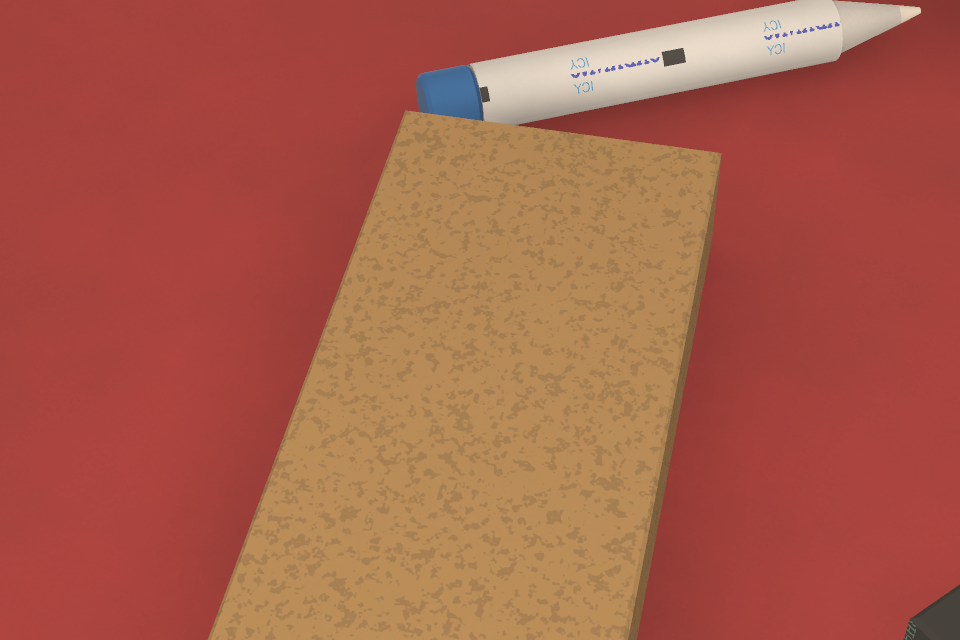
Operator: What depth would a depth sensor at the camera report for the marker at column 655, row 61 (centimetres)? Round it. Return JSON.
Robot: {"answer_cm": 44}
Operator: Farther one, the point at column 693, row 423 or the point at column 402, row 592? Return JSON.
Robot: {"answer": "point at column 693, row 423"}
Operator: Please report the distance between the lens and the point at column 446, row 421. I need it in centimetres. Round it. Return JSON.
Robot: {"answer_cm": 34}
Operator: Can you estimate how far the marker at column 655, row 61 is from the point at column 446, row 421 (centimetres)? Round it. Return JSON.
Robot: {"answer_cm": 14}
Operator: Work out how far the point at column 929, row 389 is from the camera's viewpoint. I need it in centimetres. Round it. Return JSON.
Robot: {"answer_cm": 38}
Operator: What's the camera's distance to the point at column 75, row 497 (centimetres)? Round it. Return JSON.
Robot: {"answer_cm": 37}
Operator: Tell me how far into the scene the point at column 386, row 529 sits, measured from the camera. I need it in centimetres. Round it. Return JSON.
Robot: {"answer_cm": 32}
Operator: Where along the depth axis is the point at column 410, row 515, counting from the camera (centimetres)? Round it. Return JSON.
Robot: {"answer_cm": 33}
